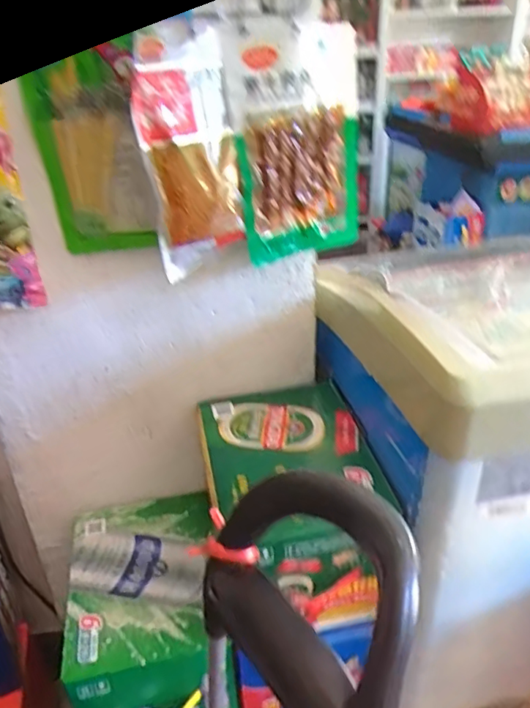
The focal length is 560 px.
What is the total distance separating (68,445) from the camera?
2.836 ft

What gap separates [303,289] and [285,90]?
0.270 metres

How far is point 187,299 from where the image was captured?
731 millimetres

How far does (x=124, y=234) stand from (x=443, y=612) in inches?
24.89

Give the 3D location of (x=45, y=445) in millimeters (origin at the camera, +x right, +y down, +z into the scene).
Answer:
(-339, 142, 869)

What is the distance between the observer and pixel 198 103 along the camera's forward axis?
0.631m

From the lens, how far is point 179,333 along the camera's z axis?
783 mm

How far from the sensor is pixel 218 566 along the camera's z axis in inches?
16.68

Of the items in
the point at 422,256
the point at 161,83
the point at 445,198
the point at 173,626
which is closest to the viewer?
the point at 161,83

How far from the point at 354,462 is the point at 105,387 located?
0.372 metres

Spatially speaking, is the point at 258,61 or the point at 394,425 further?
the point at 394,425

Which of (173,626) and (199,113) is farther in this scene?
(173,626)

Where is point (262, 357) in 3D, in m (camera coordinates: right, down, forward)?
(-0.004, 0.005, 0.820)

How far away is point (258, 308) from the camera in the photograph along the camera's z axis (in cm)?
80.1

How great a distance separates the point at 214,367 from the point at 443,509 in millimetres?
357

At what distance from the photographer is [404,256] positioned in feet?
3.599

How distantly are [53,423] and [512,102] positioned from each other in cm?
223.6

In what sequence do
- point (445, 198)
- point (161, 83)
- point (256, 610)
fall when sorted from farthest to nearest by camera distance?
point (445, 198) > point (161, 83) > point (256, 610)

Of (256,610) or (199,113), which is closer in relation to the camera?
(256,610)

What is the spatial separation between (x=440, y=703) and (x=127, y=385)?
63.8 centimetres

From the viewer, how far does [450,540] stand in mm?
634

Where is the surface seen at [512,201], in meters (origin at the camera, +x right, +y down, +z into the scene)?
(0.996, -0.612, 2.273)

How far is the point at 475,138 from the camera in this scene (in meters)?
2.305
